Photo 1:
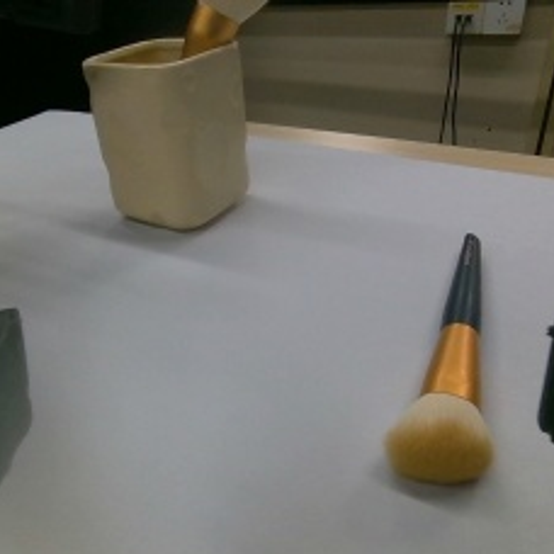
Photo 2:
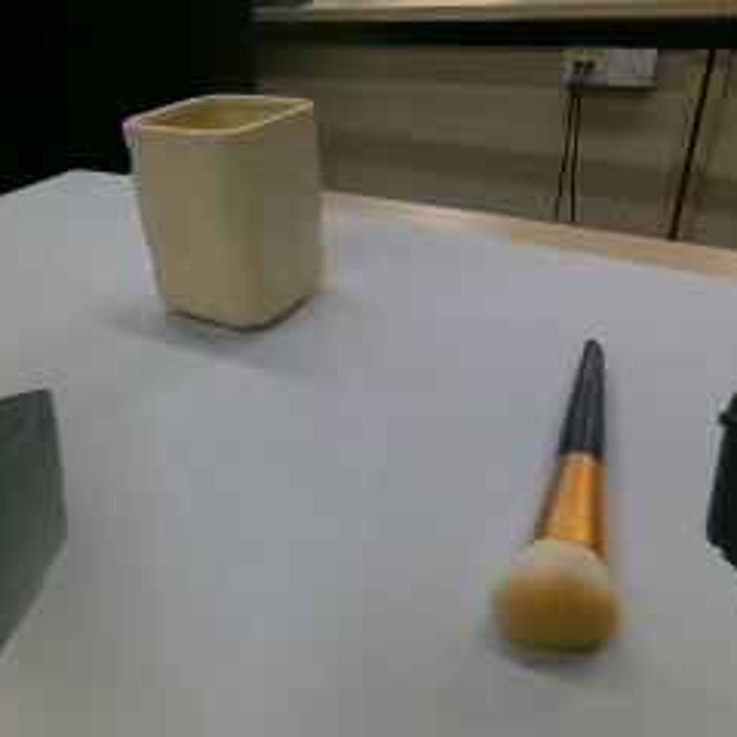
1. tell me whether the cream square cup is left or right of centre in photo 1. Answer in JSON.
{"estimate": "left"}
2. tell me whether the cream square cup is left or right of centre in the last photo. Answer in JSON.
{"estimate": "left"}
